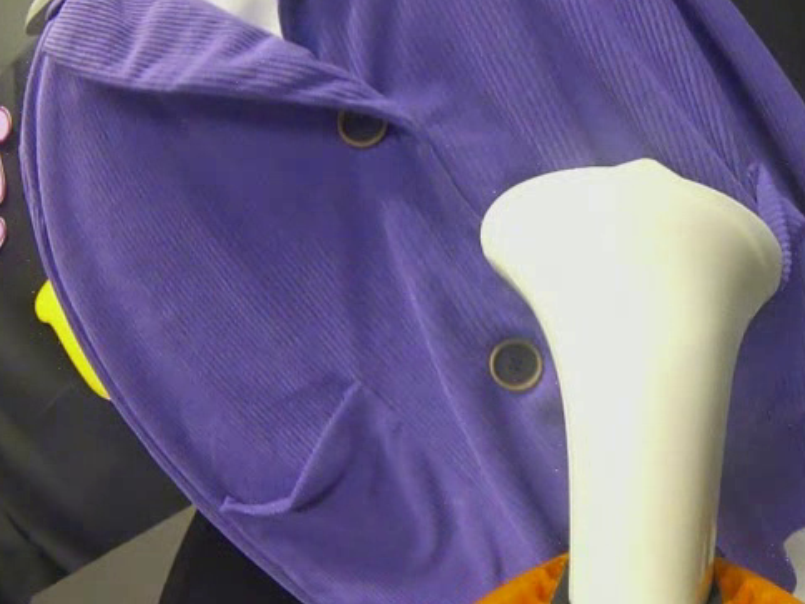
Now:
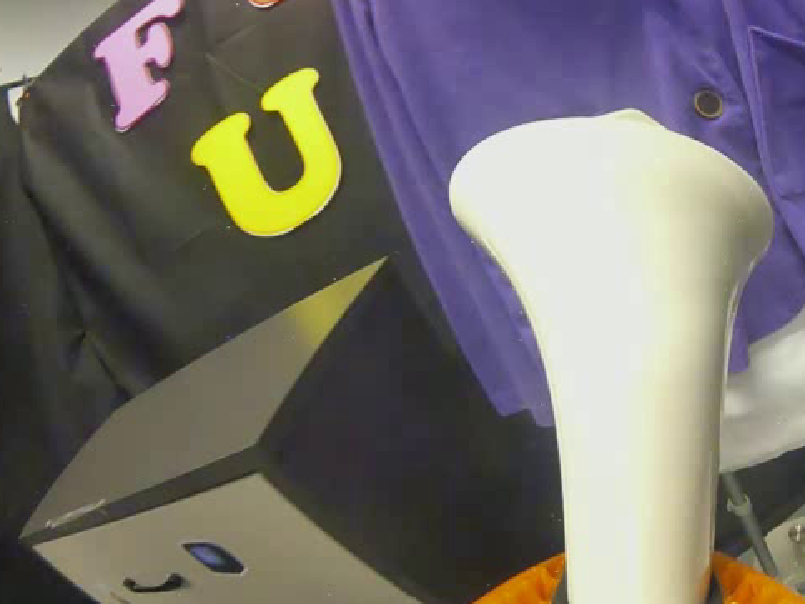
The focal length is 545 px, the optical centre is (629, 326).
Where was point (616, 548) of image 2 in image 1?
on the gripper
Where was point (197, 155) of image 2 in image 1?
[39, 309]
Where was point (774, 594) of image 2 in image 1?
on the gripper
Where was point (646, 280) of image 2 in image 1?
moved
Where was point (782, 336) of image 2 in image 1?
out of view
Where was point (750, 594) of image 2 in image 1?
on the gripper
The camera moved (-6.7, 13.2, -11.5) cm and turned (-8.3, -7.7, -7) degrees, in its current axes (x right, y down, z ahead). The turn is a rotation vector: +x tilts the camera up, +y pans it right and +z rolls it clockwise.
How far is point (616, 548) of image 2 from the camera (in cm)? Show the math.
In image 1: it moves with the camera, so can't triangulate
Depth by eye ≈ 10.7 cm
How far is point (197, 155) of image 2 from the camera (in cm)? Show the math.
In image 1: (39, 309)
Lens distortion: too large to triangulate
Depth by eye ≈ 71.5 cm
